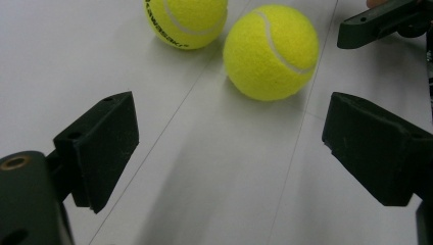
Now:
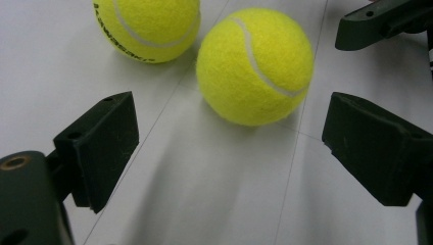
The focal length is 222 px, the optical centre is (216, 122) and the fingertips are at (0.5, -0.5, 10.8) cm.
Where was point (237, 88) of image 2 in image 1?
[257, 64]
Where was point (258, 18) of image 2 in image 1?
[276, 11]
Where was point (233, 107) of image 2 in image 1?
[253, 80]
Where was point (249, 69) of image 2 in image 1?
[267, 49]
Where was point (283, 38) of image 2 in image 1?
[295, 26]
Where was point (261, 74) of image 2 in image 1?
[277, 53]
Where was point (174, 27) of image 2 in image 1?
[207, 18]
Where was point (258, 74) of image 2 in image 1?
[274, 52]
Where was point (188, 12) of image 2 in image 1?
[219, 7]
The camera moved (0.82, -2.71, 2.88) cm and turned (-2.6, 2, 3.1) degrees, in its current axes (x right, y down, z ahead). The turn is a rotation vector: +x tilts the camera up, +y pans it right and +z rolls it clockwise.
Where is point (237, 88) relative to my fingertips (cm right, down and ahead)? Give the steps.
In image 1: (257, 64)
Lens distortion: small
Without the rotation = (257, 64) rotated by (2.6, -2, -3.1) degrees = (246, 52)
Shift in y = 52 − 88 = -36 px
Pixels from centre = 52 − 122 = -70 px
Depth = (focal length × move down − pixels from centre × move ahead) ÷ shift = (222 × (-2.71) − (-70) × 2.88) ÷ (-36) = (-601.62 − (-201.6)) ÷ (-36) = -400.02 ÷ (-36) = 11.1 cm
Right of the camera = (x − centre x) × depth ÷ focal length = (237 − 216) × 11.1 ÷ 222 = 1.1 cm
Down from the camera = (y − centre y) × depth ÷ focal length = (88 − 122) × 11.1 ÷ 222 = -1.7 cm
Offset = (right, down, depth) − fingertips = (1.1, -1.7, 11.1) − (0.5, -0.5, 10.8) = (0.6, -1.2, 0.3) cm
If I closed now, would that point be between the fingertips? maybe
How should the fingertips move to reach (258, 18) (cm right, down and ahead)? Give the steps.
In image 1: (276, 11)
Lens distortion: small
Without the rotation = (276, 11) rotated by (2.6, -2, -3.1) degrees = (263, -4)
Shift in y = -4 − 18 = -22 px
Pixels from centre = -4 − 122 = -126 px
Depth = (focal length × move down − pixels from centre × move ahead) ÷ shift = (222 × (-2.71) − (-126) × 2.88) ÷ (-22) = (-601.62 − (-362.88)) ÷ (-22) = -238.74 ÷ (-22) = 10.9 cm
Right of the camera = (x − centre x) × depth ÷ focal length = (258 − 216) × 10.9 ÷ 222 = 2.1 cm
Down from the camera = (y − centre y) × depth ÷ focal length = (18 − 122) × 10.9 ÷ 222 = -5.1 cm
Offset = (right, down, depth) − fingertips = (2.1, -5.1, 10.9) − (0.5, -0.5, 10.8) = (1.6, -4.6, 0.1) cm
If I closed now, would that point be between the fingertips? no
